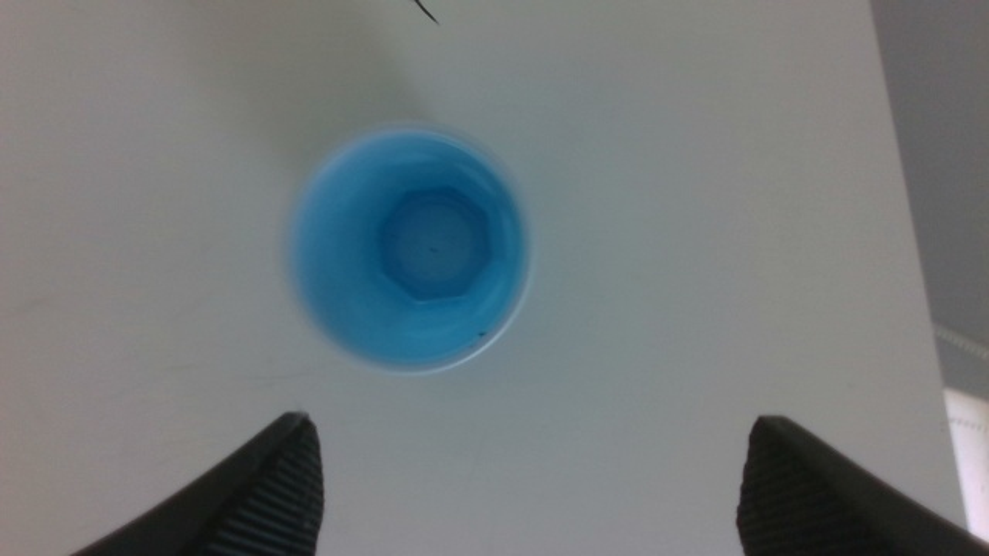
| the cup near 410,249 forward distance from tips along the gripper's pointing direction | 16.2 cm |
| the cup near 410,249 lateral offset from the fingertips | left by 3.9 cm |
